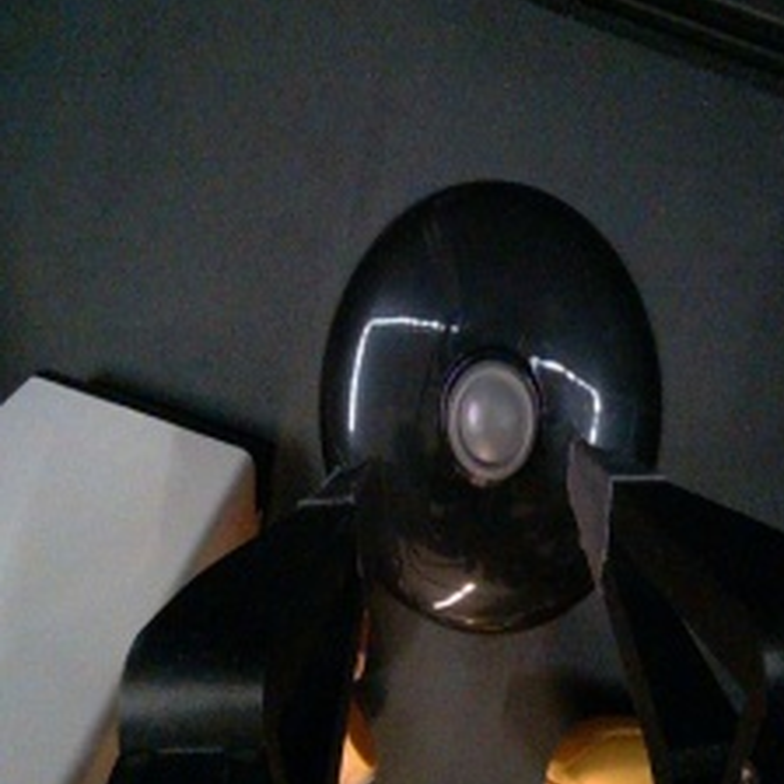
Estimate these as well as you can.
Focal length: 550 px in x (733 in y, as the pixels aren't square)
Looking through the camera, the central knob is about sixteen centimetres away.
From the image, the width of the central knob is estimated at three centimetres.
